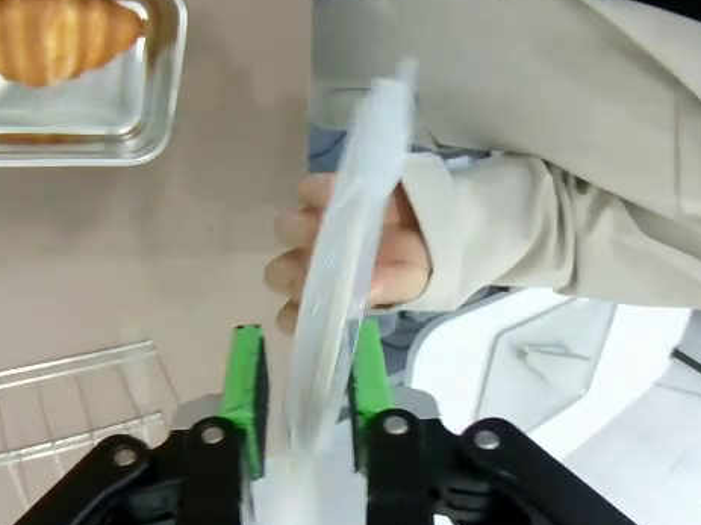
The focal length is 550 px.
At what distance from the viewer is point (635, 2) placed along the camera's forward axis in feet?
0.891

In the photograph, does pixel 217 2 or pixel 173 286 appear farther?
pixel 173 286

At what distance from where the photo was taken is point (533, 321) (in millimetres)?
858

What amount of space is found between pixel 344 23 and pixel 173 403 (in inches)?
14.89

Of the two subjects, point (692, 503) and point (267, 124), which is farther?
point (692, 503)

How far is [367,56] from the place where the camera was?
44.1cm

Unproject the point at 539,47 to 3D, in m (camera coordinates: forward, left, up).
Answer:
(0.342, -0.131, 0.145)

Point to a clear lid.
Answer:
[344, 254]

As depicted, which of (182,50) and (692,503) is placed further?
(692,503)

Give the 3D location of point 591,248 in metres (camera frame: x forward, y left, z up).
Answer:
(0.405, -0.189, 0.009)

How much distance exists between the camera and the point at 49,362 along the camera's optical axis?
1.345 ft

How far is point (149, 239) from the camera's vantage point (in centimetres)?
42.2

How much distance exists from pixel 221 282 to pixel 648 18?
0.388 m

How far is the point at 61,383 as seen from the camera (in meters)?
0.423

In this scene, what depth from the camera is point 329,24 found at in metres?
0.444

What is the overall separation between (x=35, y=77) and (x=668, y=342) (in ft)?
4.999

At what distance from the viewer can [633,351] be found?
46.44 inches

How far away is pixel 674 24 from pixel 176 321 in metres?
0.440
